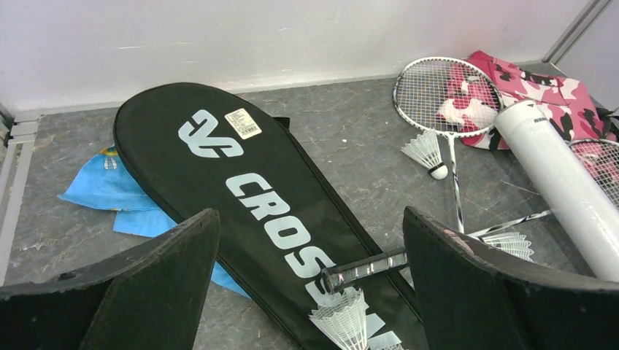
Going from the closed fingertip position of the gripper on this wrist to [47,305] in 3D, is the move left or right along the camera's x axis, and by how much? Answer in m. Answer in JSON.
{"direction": "left", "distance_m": 0.043}

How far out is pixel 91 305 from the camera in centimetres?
6.3

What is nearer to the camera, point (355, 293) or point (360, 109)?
point (355, 293)

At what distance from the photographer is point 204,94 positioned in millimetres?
526

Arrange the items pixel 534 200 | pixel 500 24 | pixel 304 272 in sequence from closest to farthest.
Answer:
pixel 304 272, pixel 534 200, pixel 500 24

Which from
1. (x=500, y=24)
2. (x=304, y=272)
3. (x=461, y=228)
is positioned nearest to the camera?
(x=304, y=272)

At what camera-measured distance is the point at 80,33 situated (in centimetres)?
44.9

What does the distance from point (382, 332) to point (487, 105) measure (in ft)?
1.529

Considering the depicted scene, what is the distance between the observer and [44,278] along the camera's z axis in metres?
0.355

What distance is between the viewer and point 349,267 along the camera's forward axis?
36.3 centimetres

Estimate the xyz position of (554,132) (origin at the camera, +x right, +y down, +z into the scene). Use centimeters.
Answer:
(36.5, -6.6, 47.6)

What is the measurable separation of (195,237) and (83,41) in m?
0.500

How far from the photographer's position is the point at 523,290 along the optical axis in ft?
0.209

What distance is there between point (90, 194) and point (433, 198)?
484 mm

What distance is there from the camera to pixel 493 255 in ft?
0.291

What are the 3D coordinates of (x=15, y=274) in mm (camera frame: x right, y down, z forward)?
(-338, 112, 354)

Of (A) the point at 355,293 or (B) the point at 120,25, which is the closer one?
(A) the point at 355,293

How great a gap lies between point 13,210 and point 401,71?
692 mm

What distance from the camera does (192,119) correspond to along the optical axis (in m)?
0.483

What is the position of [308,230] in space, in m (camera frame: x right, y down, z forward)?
(-0.008, 0.070, 0.411)

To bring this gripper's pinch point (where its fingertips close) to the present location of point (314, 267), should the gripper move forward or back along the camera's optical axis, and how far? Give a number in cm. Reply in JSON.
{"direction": "forward", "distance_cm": 23.6}

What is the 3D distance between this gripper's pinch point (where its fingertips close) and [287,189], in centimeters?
29.2

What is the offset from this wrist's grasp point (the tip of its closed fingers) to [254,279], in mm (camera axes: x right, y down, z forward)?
(-65, 97, 203)

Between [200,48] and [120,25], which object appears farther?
[200,48]

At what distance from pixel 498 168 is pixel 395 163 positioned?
191 millimetres

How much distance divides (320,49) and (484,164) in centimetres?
36.5

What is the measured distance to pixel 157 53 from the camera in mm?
504
